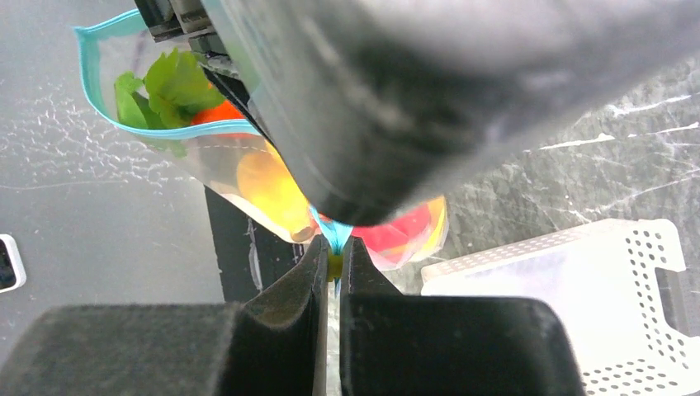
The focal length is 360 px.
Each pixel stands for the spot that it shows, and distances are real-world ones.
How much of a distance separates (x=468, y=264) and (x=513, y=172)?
0.476ft

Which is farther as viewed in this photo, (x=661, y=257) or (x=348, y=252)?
(x=661, y=257)

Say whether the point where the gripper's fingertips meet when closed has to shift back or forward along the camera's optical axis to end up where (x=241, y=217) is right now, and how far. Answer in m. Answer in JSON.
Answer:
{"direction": "forward", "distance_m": 0.329}

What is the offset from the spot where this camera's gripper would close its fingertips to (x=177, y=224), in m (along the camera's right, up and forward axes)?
(-0.235, -0.020, 0.332)

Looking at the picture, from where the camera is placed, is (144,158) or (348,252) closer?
(348,252)

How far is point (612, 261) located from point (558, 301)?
91 mm

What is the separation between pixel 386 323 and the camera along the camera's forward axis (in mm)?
32

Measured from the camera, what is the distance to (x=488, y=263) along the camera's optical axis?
1.338ft

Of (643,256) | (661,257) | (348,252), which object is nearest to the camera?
(348,252)

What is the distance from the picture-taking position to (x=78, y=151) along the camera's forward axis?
47.5 cm

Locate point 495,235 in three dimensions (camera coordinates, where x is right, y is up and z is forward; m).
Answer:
(0.188, -0.053, 0.483)

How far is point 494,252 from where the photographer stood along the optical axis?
1.505ft

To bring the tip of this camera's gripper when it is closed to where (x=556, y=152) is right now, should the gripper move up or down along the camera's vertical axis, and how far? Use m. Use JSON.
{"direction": "up", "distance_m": 0.078}

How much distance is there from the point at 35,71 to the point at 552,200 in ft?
2.322

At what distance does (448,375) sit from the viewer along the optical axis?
1.16 inches

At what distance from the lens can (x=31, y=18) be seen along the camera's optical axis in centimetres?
46.2

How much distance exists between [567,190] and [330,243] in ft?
1.494

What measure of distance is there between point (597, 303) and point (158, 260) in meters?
0.603

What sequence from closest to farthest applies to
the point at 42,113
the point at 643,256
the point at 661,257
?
the point at 661,257 < the point at 643,256 < the point at 42,113

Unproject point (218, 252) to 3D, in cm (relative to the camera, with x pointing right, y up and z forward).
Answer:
(-18.6, -7.6, 48.2)

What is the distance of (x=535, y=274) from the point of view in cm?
48.3

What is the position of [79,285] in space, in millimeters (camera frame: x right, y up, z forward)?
(-382, -123, 490)

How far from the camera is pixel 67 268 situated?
19.21 inches

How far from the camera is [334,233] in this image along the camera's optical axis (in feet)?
0.452

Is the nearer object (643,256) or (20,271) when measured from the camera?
(643,256)

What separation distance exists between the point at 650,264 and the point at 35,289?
0.808 m

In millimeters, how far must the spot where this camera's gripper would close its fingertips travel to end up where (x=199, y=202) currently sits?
388
